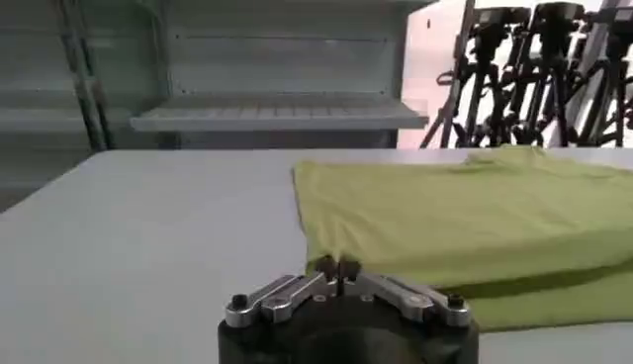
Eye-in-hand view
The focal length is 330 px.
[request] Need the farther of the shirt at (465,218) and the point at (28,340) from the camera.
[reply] the shirt at (465,218)
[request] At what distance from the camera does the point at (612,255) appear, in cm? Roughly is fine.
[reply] about 30 cm
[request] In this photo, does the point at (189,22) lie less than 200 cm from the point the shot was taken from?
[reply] yes
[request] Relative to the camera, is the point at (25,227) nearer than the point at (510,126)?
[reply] yes
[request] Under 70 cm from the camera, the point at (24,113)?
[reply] no
